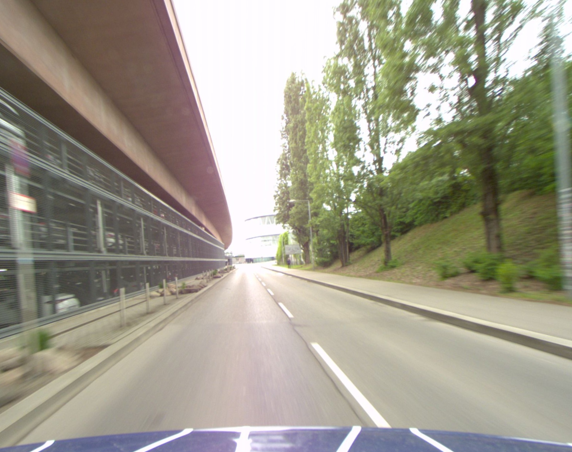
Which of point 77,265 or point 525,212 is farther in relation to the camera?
point 525,212

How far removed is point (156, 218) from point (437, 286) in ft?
52.0

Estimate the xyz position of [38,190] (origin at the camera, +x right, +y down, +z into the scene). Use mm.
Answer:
(-7018, -1026, 8641)

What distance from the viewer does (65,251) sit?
9.63 m

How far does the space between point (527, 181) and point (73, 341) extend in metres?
24.8

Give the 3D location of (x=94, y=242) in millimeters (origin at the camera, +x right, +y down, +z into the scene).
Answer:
(-7160, 588, 11413)

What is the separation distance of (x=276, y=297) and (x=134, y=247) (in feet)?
25.7

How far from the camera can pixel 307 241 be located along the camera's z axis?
172ft

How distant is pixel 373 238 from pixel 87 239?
1028 inches

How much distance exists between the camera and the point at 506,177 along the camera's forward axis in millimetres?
13397

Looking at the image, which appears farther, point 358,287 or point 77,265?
point 358,287

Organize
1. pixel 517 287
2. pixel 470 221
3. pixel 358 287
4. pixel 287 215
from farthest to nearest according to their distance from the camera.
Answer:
pixel 287 215 → pixel 470 221 → pixel 358 287 → pixel 517 287

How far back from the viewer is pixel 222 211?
2165 inches

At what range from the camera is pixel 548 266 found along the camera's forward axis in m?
11.1

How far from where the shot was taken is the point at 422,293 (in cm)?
1270

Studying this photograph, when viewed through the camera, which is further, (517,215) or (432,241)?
(432,241)

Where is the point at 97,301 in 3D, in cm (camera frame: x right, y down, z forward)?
(-693, 273, 1102)

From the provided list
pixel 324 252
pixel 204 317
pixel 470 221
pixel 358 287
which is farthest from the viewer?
pixel 324 252

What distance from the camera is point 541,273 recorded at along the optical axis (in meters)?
10.6

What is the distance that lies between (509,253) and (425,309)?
913 cm

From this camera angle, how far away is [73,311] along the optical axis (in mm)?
9370

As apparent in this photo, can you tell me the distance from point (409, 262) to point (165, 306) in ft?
54.9

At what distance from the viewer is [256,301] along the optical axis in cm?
1314
